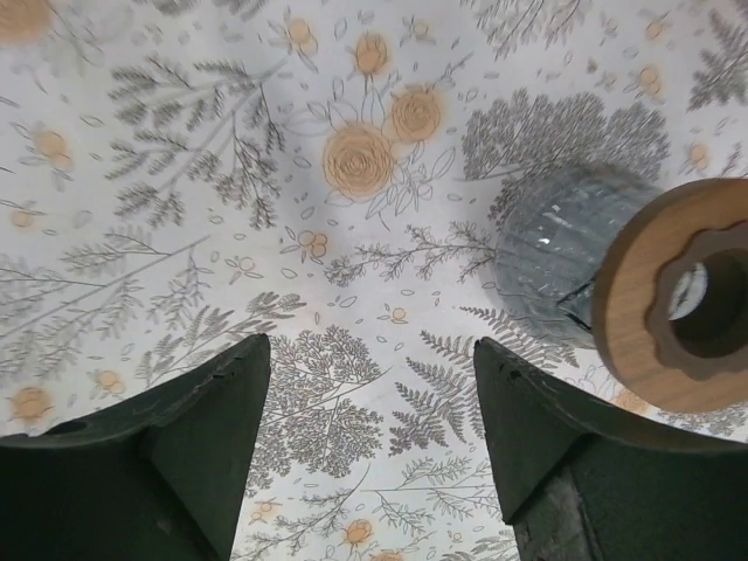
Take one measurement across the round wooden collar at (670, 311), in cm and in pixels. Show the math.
Physical span ≈ 9.2 cm
Edge pixels: (670, 191), (670, 409)
Apparent span = 409 - 191 = 218 px
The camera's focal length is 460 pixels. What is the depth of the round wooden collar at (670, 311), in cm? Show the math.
Distance from the camera = focal length × physical span / apparent span = 460 × 9.2 / 218 = 19.4 cm
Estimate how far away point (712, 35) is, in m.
0.264
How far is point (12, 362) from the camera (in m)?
0.253
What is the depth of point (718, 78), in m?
0.271
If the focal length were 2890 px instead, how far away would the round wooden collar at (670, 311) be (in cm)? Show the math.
Distance from the camera = focal length × physical span / apparent span = 2890 × 9.2 / 218 = 122.0 cm
